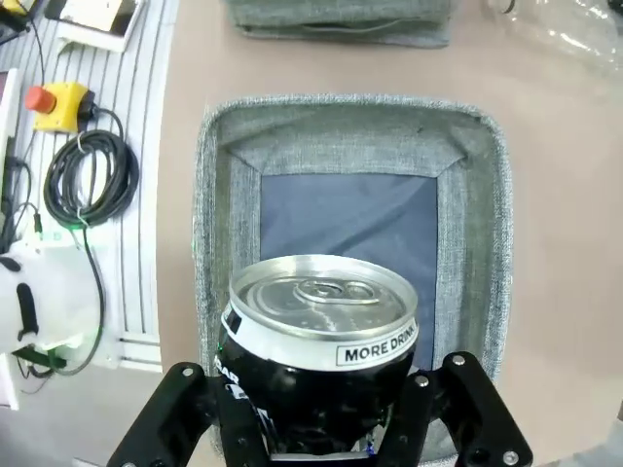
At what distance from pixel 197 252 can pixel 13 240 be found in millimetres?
469

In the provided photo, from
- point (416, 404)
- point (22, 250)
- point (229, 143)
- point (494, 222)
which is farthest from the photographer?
point (22, 250)

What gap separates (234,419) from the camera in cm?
8.8

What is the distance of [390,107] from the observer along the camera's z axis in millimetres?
236

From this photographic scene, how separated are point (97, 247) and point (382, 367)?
0.476 metres

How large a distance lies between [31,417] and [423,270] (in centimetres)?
90.6

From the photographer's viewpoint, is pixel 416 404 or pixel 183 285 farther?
pixel 183 285

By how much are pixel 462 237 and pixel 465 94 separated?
0.144 meters

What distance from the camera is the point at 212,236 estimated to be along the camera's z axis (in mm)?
250

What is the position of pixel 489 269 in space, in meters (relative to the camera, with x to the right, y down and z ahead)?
(0.139, 0.023, 0.252)

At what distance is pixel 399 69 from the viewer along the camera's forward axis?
30.9 cm

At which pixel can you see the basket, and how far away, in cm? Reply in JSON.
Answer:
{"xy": [354, 122], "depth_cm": 27.5}

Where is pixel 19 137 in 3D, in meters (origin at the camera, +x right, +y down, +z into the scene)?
(-0.510, -0.180, 0.444)

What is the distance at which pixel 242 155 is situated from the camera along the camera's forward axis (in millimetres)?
298

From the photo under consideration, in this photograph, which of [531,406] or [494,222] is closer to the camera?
[494,222]

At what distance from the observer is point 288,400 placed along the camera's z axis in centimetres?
9.1

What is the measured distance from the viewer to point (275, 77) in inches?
12.25

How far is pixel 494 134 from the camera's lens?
0.747 ft
